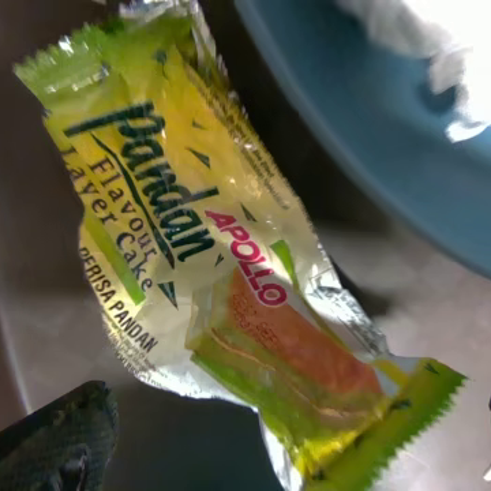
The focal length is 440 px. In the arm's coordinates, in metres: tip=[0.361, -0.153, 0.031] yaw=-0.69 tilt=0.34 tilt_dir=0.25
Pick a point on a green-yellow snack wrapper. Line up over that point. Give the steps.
Green-yellow snack wrapper: at (239, 328)
Where the gripper would land: (295, 397)
Error right in the image: about -0.011 m
Error up in the image: about 0.010 m
Image right, in the arm's axes = (cos(yaw), sin(yaw)) = (cos(-0.69), sin(-0.69)) = (0.771, -0.637)
Image up, in the arm's axes = (-sin(yaw), cos(yaw)) = (0.637, 0.771)
Move = error right * image right + error up * image up = -0.011 * (0.771, -0.637) + 0.010 * (0.637, 0.771) = (-0.002, 0.015) m
New position = tip + move = (0.361, -0.153) + (-0.002, 0.015) = (0.359, -0.138) m
Length of the move = sqrt((-0.002)^2 + 0.015^2) = 0.015 m
Lined up already (within 0.02 m)? 0.015 < 0.02, so yes
